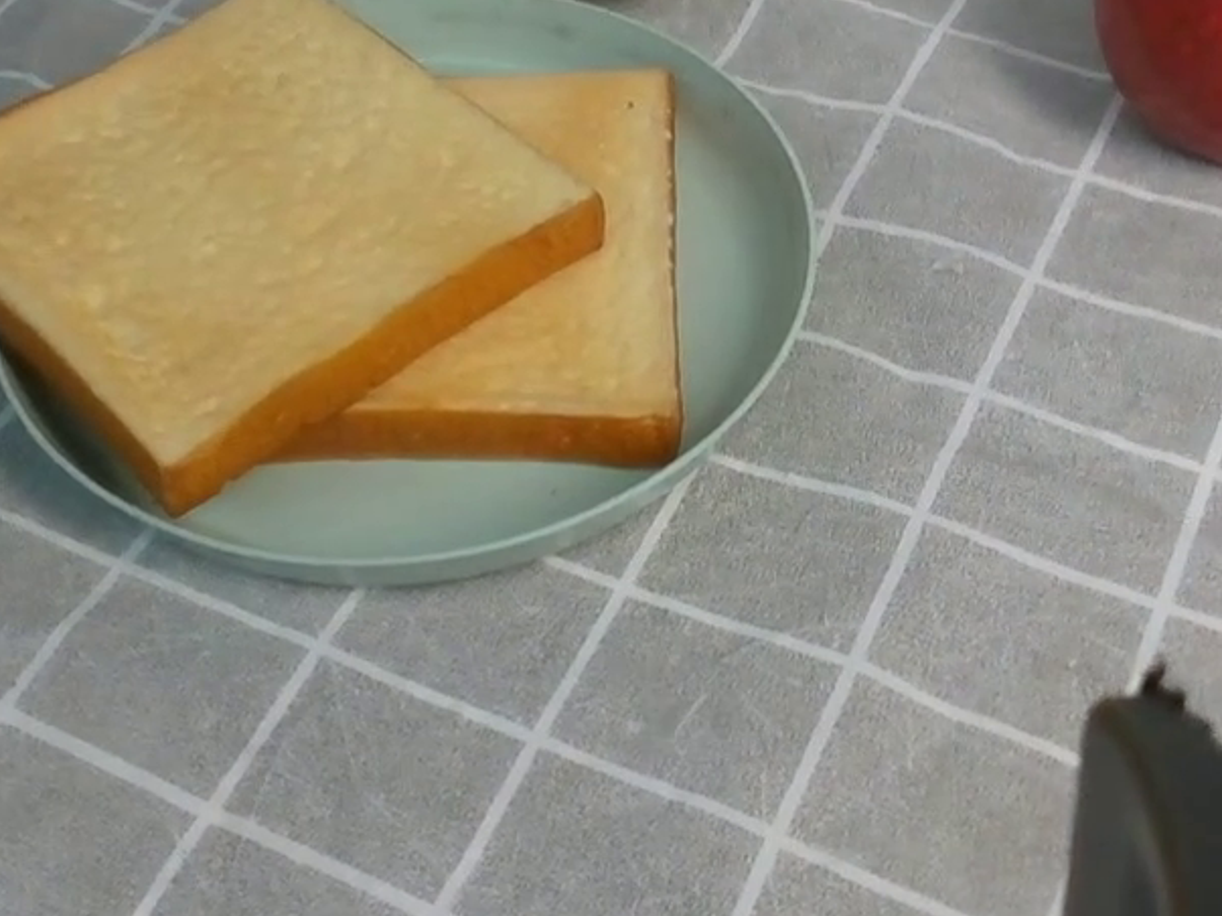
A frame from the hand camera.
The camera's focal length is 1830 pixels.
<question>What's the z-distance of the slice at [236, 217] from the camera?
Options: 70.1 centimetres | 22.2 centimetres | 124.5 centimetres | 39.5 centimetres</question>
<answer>39.5 centimetres</answer>
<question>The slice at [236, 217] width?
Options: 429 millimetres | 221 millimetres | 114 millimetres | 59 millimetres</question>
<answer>114 millimetres</answer>
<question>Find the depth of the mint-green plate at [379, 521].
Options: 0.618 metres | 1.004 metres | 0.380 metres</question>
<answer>0.380 metres</answer>
